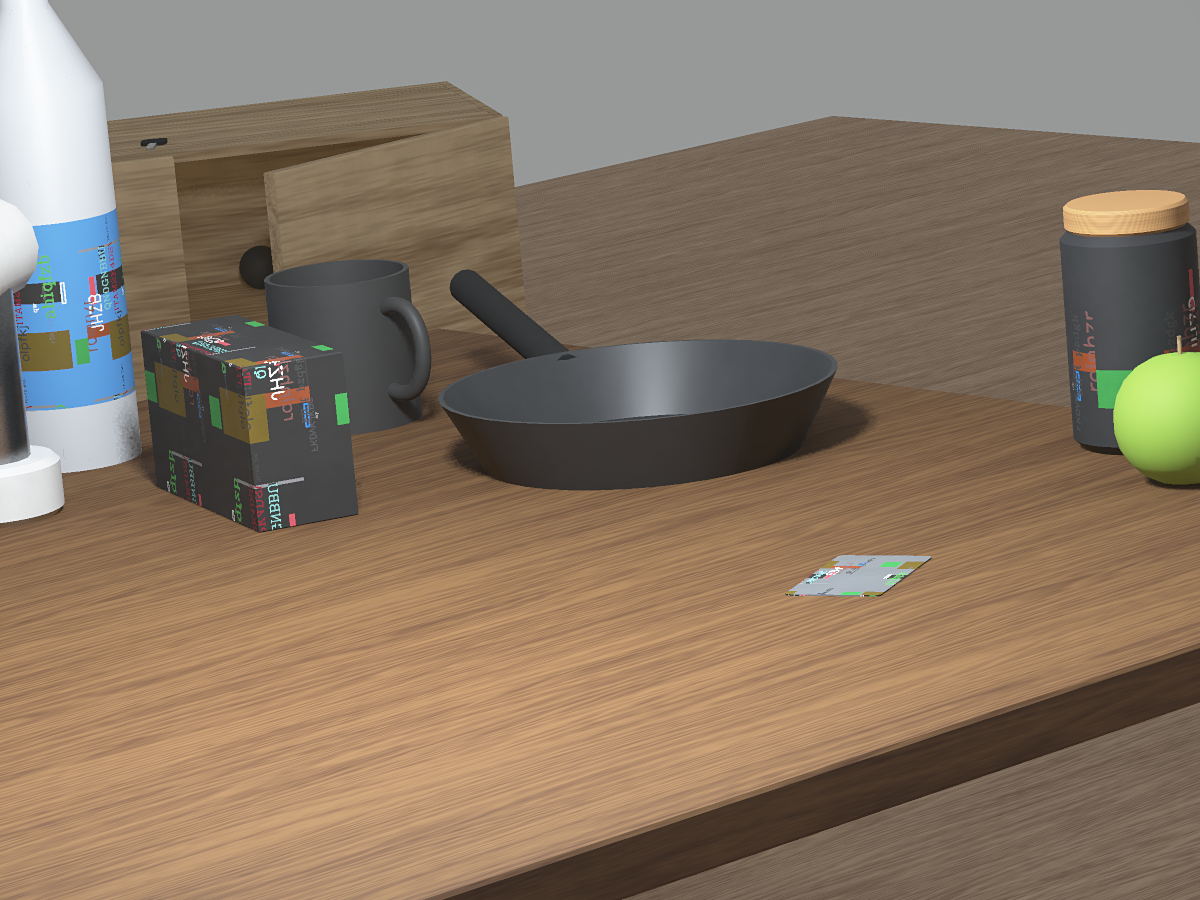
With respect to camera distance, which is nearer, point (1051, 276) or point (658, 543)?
point (658, 543)

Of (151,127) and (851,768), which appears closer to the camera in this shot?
(851,768)

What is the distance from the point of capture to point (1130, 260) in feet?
10.123

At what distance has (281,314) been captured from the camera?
337.1 centimetres

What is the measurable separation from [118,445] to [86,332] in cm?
7.5

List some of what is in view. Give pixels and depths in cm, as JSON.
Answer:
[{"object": "mug", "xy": [363, 330], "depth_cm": 336.0}, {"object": "box", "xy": [250, 422], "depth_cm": 310.2}]

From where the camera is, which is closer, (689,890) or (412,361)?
(412,361)

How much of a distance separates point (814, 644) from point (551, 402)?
1.986ft

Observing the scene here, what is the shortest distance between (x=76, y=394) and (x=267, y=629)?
1.592 ft

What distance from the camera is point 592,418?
332.4 centimetres

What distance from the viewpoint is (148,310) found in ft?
16.441

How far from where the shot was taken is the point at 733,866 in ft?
16.667

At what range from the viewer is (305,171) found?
486.5 cm

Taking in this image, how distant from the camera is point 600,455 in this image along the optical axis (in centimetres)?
313.1

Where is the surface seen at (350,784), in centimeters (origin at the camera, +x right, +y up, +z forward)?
(-11.8, -15.8, 255.7)

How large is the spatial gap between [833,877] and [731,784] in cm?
253.5

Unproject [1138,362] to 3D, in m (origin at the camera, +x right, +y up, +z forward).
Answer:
(0.309, 0.050, 3.098)

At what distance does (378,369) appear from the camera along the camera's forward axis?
3.368 metres
